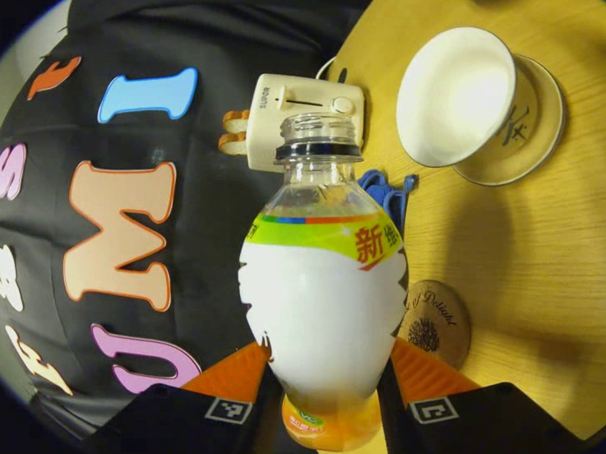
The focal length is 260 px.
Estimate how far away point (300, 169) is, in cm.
9.7
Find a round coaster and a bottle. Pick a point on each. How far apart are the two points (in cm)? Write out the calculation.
Round coaster: at (435, 325), depth ≈ 18.4 cm
Bottle: at (321, 252), depth ≈ 7.8 cm
Gap in the image plane ≈ 11.7 cm
Depth gap = 18.4 - 7.8 = 10.6 cm
Distance = √(gap in the image plane² + depth gap²) = √(11.7² + 10.6²) = 15.8 cm
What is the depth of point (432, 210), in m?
0.21
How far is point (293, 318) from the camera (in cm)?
7.7
